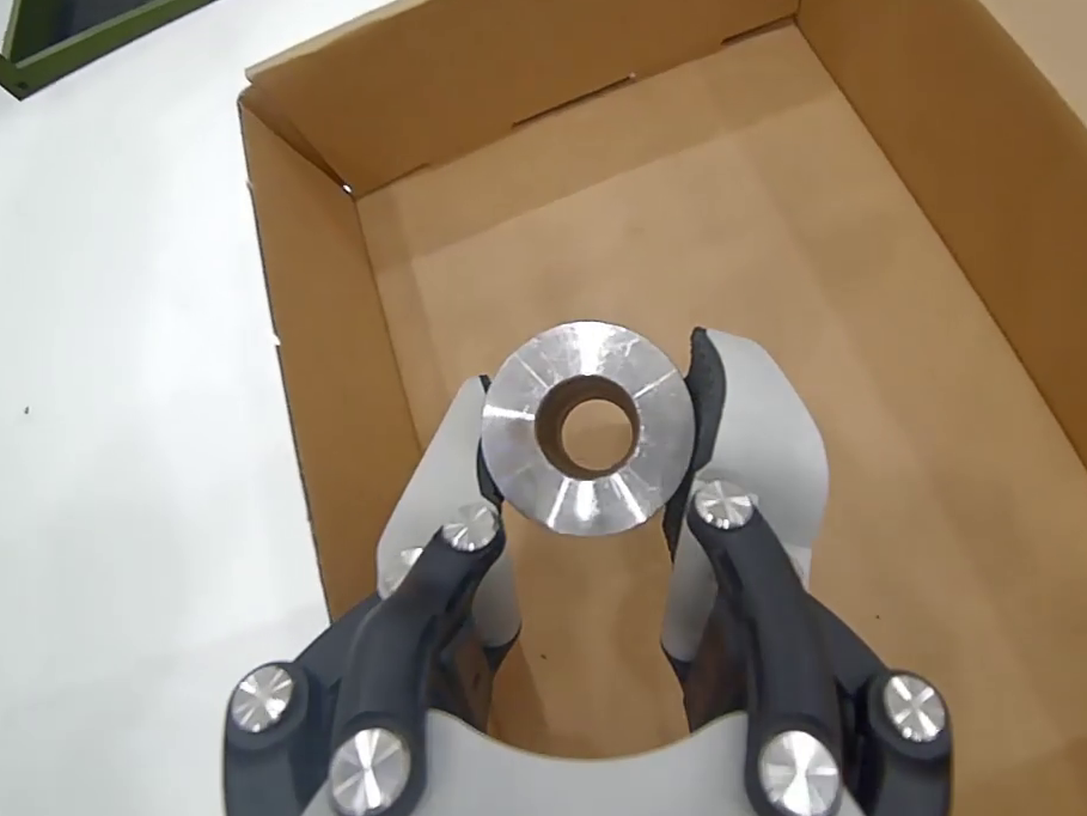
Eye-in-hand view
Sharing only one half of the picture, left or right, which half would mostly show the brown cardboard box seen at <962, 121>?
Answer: right
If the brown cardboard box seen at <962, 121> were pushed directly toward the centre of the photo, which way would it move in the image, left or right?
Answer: left
